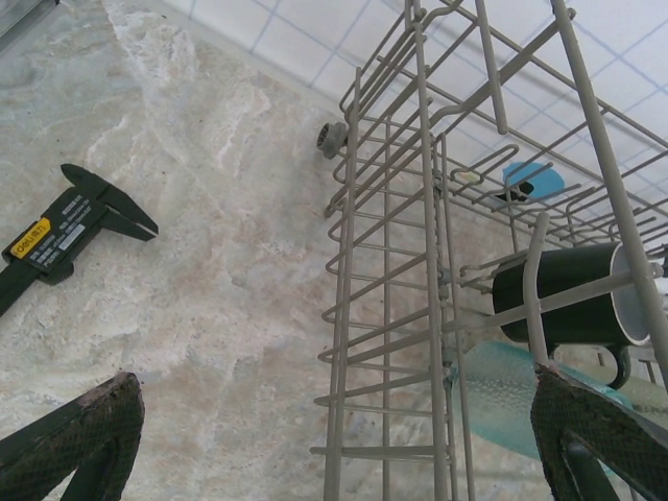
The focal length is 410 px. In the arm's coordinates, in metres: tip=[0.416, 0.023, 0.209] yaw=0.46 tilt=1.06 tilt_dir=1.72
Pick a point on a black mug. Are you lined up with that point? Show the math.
Black mug: at (606, 320)
Going straight down, the gripper lands at: (182, 442)
Gap right in the picture ≈ 0.253 m
Gap up in the picture ≈ 0.077 m
Picture right, in the arm's axes = (cos(yaw), sin(yaw)) = (cos(0.46), sin(0.46)) = (0.896, 0.444)
Picture up, in the arm's axes = (-sin(yaw), cos(yaw)) = (-0.444, 0.896)
Move = gap right × picture right + gap up × picture up = 0.253 × (0.896, 0.444) + 0.077 × (-0.444, 0.896) = (0.193, 0.181) m
New position = tip + move = (0.416, 0.023) + (0.193, 0.181) = (0.609, 0.204) m
Distance to move = √(0.193² + 0.181²) = 0.265 m
Lined up (within 0.02 m)? 0.265 ≥ 0.02, so no
